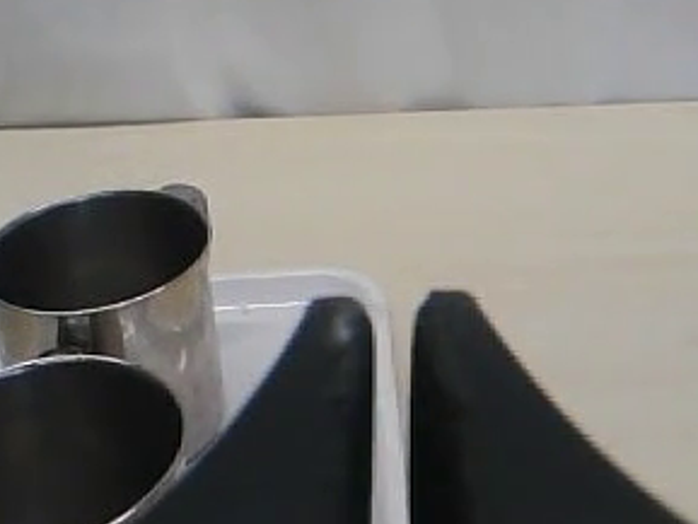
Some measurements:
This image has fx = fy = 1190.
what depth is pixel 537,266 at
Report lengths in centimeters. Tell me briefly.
Measured from the camera, pixel 537,266 is 56.4cm away.
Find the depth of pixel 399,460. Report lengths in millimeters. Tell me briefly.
Pixel 399,460 has a depth from the camera of 436mm.
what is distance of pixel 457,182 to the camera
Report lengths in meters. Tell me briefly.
From the lens, pixel 457,182 is about 0.640m away.
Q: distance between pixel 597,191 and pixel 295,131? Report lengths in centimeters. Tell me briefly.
The distance of pixel 597,191 from pixel 295,131 is about 18.4cm.
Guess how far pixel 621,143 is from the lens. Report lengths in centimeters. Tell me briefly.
Pixel 621,143 sits 67.0cm from the camera.
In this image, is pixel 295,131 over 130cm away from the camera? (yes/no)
no
